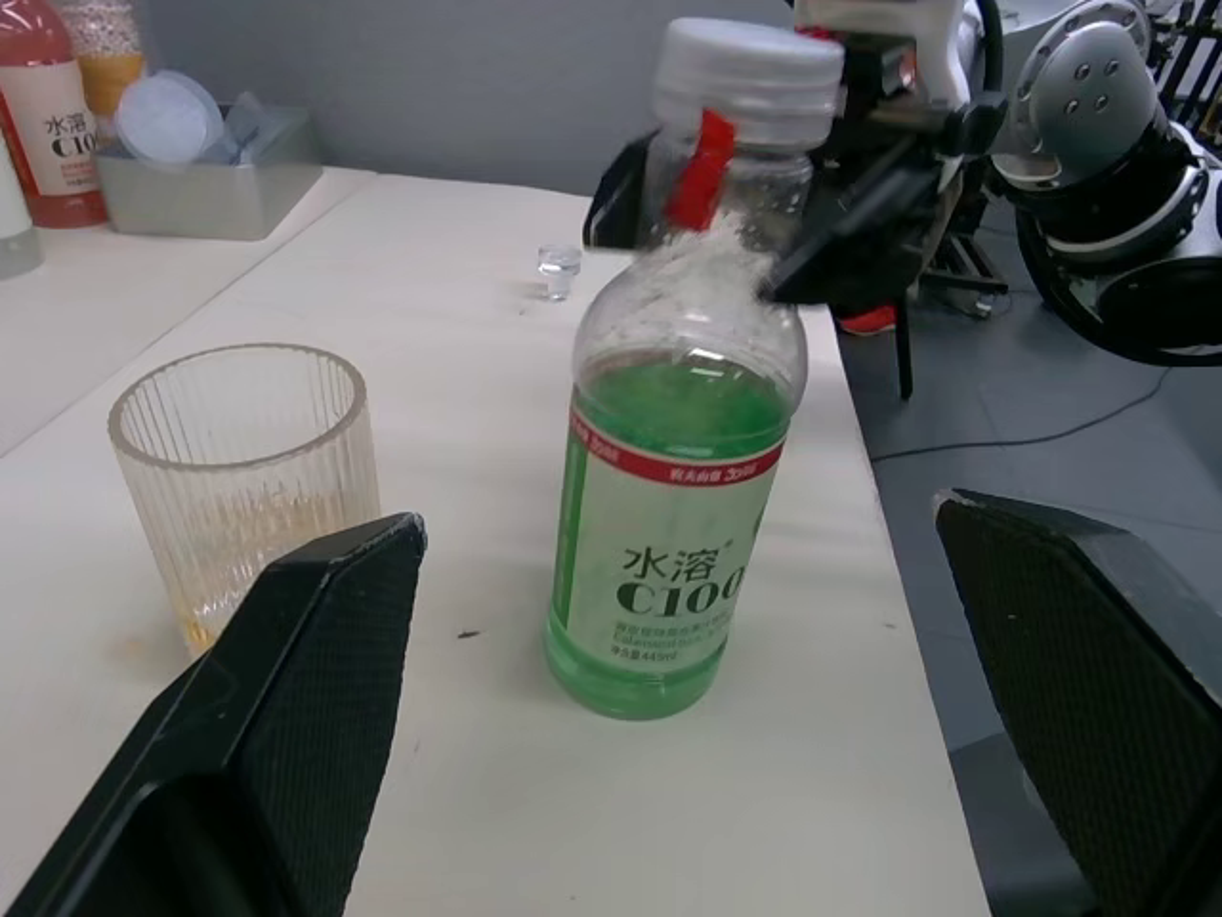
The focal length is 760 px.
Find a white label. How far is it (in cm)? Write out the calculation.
Pixel: (48, 115)
Endpoints: (43, 66), (53, 195)
Size in pixels = √((53 − 43)² + (195 − 66)²) = 129 px
True size ≈ 8.1 cm
Distance = focal length × true size ÷ size in pixels = 760 × 8.1 ÷ 129 = 47.7 cm
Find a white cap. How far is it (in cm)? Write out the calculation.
Pixel: (766, 77)
Endpoints: (659, 69), (836, 96)
Size in pixels = √((836 − 659)² + (96 − 69)²) = 179 px
True size ≈ 3.9 cm
Distance = focal length × true size ÷ size in pixels = 760 × 3.9 ÷ 179 = 16.6 cm
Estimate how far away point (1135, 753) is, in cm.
6.4
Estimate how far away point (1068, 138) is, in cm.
27.5
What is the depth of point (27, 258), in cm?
46.7
